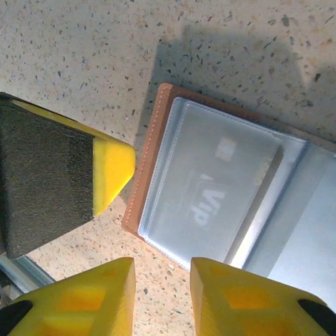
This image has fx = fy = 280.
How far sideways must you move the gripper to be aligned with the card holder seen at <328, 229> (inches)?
right: 3.0 inches
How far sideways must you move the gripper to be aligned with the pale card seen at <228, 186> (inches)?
right: 1.4 inches
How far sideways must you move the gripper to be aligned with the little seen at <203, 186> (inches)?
right: 0.9 inches
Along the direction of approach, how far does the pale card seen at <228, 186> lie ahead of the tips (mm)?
57 millimetres
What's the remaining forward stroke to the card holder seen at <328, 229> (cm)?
3.2 centimetres
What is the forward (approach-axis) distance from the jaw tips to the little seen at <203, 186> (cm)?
6.4 centimetres
